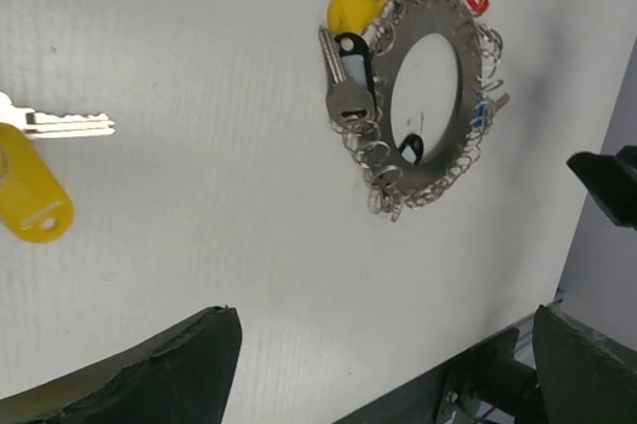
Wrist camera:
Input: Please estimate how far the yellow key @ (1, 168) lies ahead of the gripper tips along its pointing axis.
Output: About 56 mm along the axis.
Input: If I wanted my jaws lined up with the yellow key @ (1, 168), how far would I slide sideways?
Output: For the yellow key @ (1, 168): 133 mm left.
